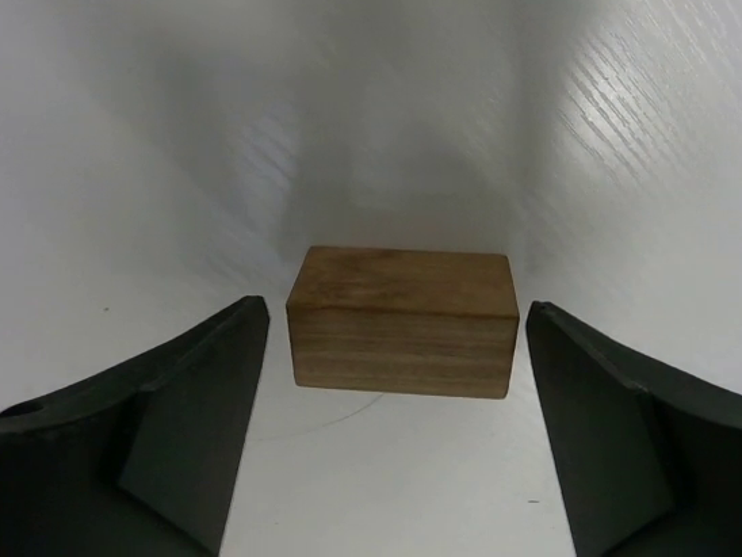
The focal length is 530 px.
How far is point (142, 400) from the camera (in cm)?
8.0
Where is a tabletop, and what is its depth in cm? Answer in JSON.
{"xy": [664, 71], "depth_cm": 12.7}
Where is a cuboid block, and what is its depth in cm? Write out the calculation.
Pixel: (405, 338)
Edge pixels: (287, 317), (518, 327)
Apparent size = √((518 - 287)² + (327 - 317)²) = 231 px
Real size ≈ 5.8 cm
Depth = focal length · real size / apparent size = 530 · 5.8 / 231 = 13.3 cm
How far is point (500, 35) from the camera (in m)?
0.125
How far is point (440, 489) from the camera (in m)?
0.211
